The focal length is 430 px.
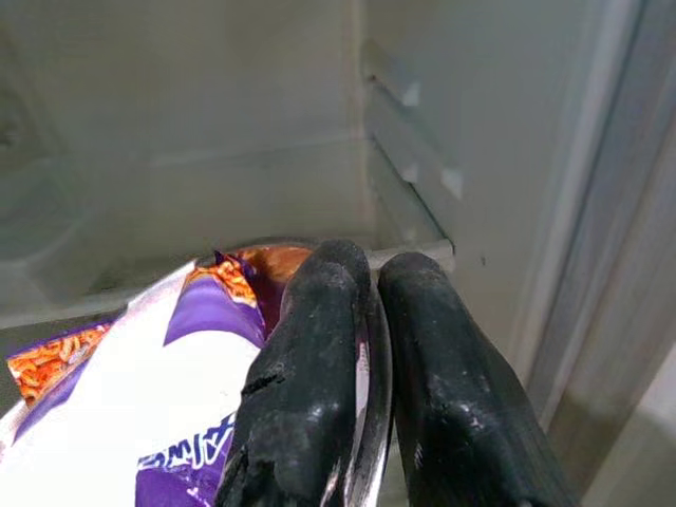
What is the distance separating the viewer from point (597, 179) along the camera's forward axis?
0.151 m

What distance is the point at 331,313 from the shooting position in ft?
0.219

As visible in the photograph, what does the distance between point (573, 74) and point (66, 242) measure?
478 millimetres

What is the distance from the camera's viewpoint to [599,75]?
0.140m

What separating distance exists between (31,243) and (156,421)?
0.377 metres

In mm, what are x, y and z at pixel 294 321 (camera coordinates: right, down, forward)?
(-7, 11, 67)

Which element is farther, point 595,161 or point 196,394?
point 595,161

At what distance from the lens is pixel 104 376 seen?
13.6 cm

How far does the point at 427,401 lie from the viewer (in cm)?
6.1

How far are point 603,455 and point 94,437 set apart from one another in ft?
0.641

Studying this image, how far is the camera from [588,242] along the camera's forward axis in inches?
6.38

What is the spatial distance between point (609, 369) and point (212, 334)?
5.91 inches

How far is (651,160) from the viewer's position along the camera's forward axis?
129 millimetres

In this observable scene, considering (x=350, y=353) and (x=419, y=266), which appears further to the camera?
(x=419, y=266)

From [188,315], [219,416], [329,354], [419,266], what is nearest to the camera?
[329,354]

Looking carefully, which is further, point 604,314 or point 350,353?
point 604,314

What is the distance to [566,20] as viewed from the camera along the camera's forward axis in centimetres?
14.7

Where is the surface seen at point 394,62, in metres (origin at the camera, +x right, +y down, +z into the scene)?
(0.046, -0.149, 0.341)

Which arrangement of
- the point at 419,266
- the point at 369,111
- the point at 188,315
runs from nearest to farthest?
the point at 419,266
the point at 188,315
the point at 369,111

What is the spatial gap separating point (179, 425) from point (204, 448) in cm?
1.0

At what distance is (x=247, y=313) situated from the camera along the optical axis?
147mm

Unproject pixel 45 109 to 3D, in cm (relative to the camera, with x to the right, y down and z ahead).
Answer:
(-30.0, -14.5, 43.9)

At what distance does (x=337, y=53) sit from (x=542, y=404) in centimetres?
36.8
